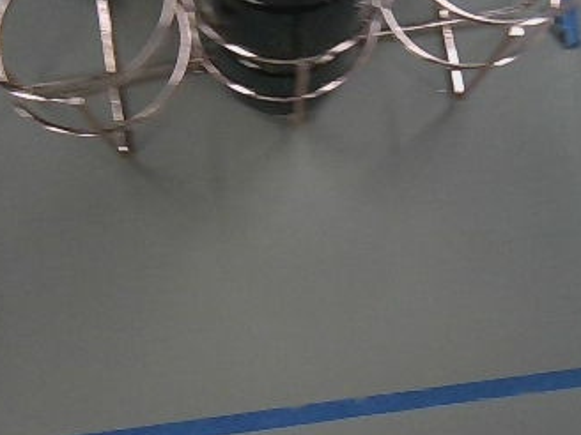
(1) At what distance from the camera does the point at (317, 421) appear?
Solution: approx. 41.2 cm
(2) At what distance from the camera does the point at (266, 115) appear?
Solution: approx. 43.0 cm
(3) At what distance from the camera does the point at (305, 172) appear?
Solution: approx. 42.7 cm
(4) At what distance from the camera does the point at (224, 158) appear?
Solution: approx. 42.7 cm
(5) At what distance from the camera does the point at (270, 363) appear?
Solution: approx. 41.5 cm
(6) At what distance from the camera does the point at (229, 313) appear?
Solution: approx. 41.7 cm
